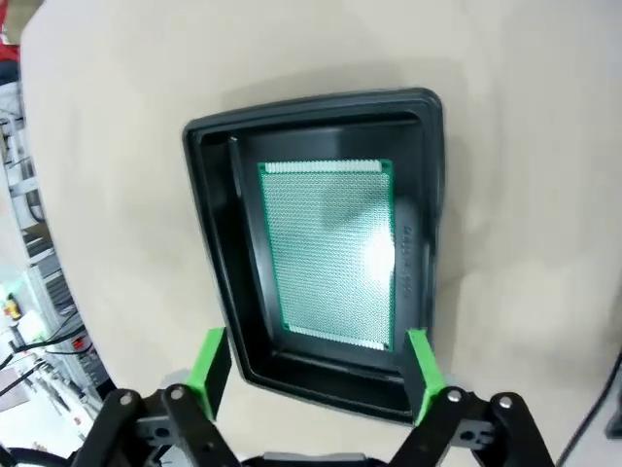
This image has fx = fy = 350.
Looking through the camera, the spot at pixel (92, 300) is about 15.6 in away.
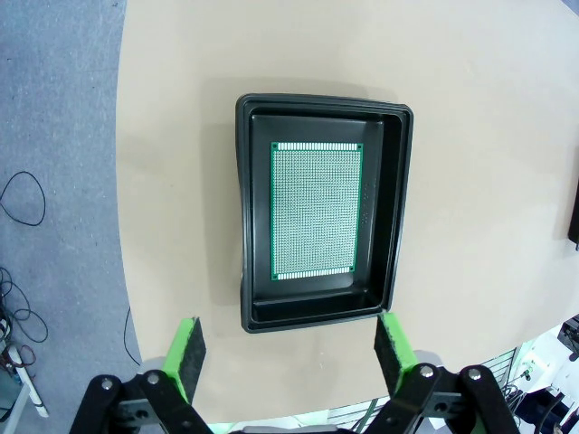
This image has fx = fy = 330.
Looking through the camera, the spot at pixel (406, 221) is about 12.0 in away.
